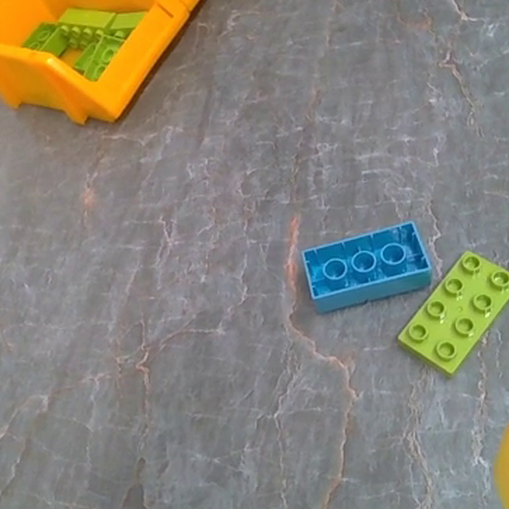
Gripper to the right of the lime green lego located at (476, 290)? Yes or no?
Answer:
no
From the lime green lego located at (476, 290), in which camera directions and by how much does the blue lego located at (384, 262) lie? Left/right, up/down, forward/back please. Give it in millimeters.
Answer:
44 millimeters to the left, 14 millimeters up, 11 millimeters forward
